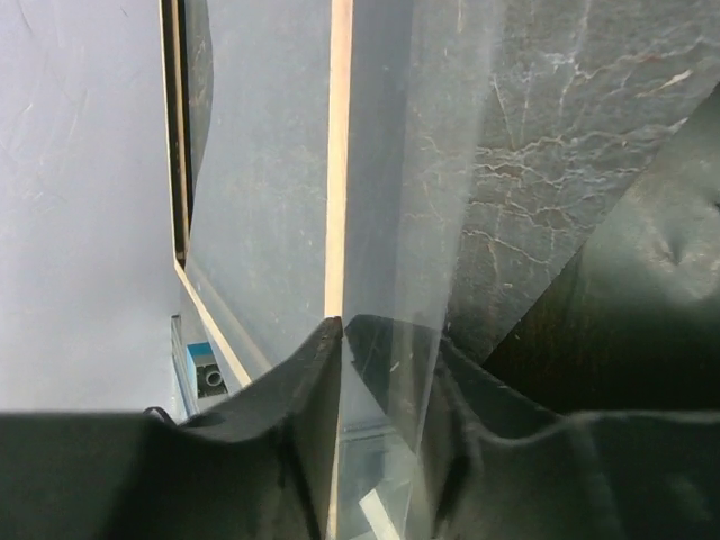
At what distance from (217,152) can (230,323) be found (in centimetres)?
14.0

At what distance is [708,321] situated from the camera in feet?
0.261

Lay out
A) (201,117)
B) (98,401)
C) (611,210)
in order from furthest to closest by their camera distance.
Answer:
(98,401), (201,117), (611,210)

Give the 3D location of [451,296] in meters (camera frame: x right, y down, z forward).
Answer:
(0.027, 0.008, 0.143)

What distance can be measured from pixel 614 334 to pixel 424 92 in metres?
0.090

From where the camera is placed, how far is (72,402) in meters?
0.785

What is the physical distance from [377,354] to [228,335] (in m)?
0.219

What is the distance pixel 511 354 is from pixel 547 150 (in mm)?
51

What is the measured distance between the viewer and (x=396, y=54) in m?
0.155

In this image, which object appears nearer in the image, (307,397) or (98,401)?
(307,397)

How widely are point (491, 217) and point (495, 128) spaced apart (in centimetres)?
2.3

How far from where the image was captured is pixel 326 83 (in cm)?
20.8

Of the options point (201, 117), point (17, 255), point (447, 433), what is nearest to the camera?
point (447, 433)

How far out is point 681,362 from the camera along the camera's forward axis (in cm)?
8.4

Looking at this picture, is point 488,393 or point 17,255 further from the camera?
point 17,255

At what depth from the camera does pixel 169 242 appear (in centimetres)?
73.6

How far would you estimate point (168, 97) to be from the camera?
1.652ft

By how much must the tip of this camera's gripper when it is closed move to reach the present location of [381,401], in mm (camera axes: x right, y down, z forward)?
(2, 28, 18)

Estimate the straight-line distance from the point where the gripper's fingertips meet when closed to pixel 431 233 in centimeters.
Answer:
3.3

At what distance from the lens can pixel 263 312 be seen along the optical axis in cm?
31.9

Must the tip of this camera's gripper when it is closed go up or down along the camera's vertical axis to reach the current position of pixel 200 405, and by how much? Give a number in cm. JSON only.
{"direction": "down", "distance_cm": 9.7}

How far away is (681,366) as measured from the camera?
0.084 m

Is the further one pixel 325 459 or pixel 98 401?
pixel 98 401

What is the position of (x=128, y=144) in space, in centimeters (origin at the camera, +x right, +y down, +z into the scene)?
(-30.3, -16.5, 65.1)

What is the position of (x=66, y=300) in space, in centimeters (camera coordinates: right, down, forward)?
(-41.7, 4.4, 70.9)

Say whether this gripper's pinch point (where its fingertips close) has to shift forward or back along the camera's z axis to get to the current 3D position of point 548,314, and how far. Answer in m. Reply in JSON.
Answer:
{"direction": "back", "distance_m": 0.040}

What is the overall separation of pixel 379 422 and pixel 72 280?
2.209 feet
